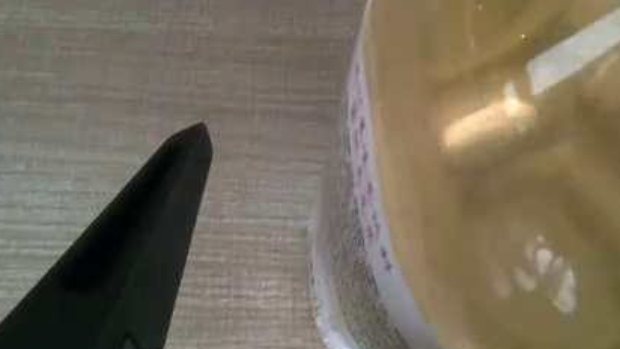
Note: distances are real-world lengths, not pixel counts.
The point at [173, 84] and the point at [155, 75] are 0.9 centimeters apart.
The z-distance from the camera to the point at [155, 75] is 20.8 centimeters.
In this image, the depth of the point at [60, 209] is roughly 18.9 centimeters.
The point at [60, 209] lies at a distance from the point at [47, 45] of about 7.2 centimeters.
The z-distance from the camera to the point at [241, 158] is 19.7 centimeters.
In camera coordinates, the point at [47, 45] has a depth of 21.2 centimeters.
